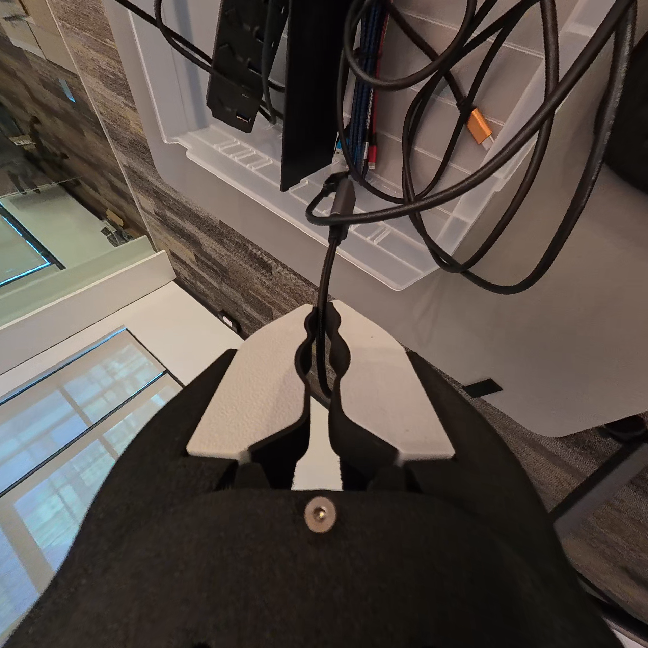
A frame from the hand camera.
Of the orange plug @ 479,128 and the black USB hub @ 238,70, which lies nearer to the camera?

orange plug

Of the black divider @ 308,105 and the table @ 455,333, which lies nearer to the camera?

black divider

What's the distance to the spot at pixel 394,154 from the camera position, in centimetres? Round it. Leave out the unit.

24

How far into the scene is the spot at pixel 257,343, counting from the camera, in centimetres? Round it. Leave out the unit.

10

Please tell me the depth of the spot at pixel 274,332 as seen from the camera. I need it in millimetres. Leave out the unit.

104

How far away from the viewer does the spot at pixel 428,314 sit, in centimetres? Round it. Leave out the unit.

33

